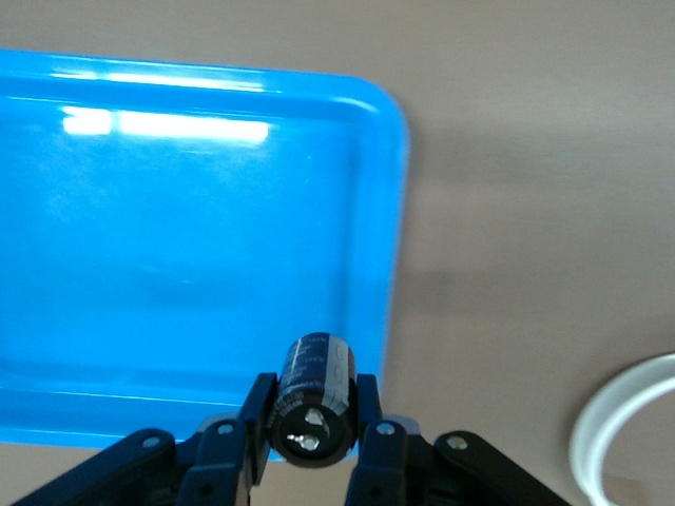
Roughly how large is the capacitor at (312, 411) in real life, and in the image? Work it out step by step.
Physical size ≈ 4.9 cm
Edge pixels: (312, 333), (312, 467)
Size in pixels = 467 − 333 = 134 px
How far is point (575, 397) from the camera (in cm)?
32.1
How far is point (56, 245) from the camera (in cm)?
28.1
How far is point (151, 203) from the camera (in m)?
0.27
